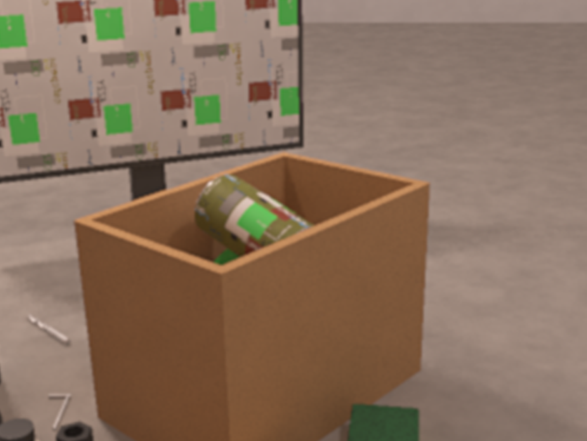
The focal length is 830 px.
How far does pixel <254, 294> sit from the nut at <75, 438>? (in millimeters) 253 millimetres
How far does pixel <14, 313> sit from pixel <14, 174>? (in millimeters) 247 millimetres
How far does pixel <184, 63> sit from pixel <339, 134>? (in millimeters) 738 millimetres
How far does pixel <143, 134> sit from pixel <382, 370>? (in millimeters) 596 millimetres
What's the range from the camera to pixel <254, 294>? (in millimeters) 691 millimetres
